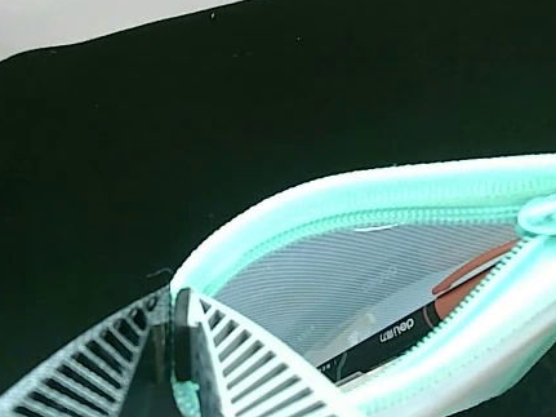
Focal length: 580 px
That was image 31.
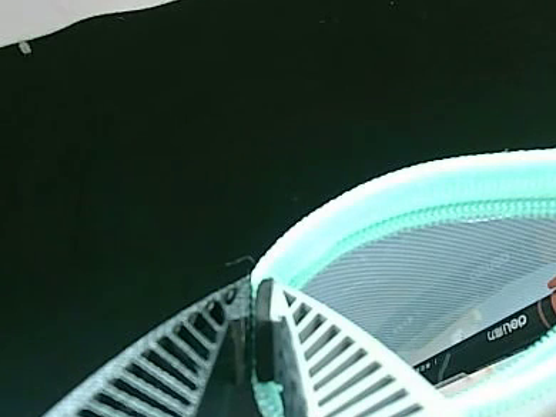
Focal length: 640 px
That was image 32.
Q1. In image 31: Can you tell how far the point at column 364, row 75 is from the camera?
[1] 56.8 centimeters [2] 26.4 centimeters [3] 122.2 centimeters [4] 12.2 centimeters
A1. [2] 26.4 centimeters

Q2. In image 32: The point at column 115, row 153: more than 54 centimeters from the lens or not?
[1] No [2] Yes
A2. [1] No

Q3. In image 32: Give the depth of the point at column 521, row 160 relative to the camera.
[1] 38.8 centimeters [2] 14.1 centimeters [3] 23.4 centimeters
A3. [2] 14.1 centimeters

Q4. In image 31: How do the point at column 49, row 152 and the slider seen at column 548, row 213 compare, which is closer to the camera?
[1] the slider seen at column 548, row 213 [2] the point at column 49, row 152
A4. [1] the slider seen at column 548, row 213

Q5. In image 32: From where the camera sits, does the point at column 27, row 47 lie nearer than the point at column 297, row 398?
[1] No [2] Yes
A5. [1] No

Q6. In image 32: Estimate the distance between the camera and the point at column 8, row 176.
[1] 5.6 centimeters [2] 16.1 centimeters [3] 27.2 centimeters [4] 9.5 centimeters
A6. [3] 27.2 centimeters

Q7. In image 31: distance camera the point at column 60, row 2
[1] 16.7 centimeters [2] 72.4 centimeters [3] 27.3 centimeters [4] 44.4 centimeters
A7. [3] 27.3 centimeters

